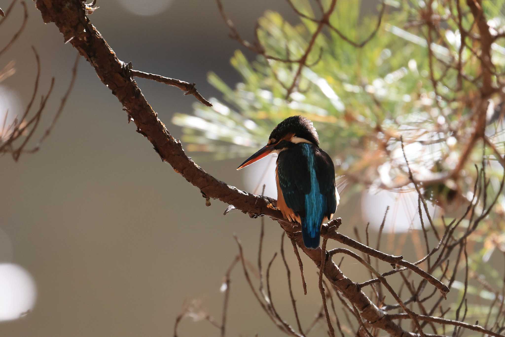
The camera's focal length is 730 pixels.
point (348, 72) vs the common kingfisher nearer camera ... The common kingfisher
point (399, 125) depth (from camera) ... 0.868 meters
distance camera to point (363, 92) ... 0.907 meters
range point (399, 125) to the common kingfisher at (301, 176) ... 0.180 meters
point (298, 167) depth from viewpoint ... 0.764 meters
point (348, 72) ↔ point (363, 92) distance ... 0.032 meters
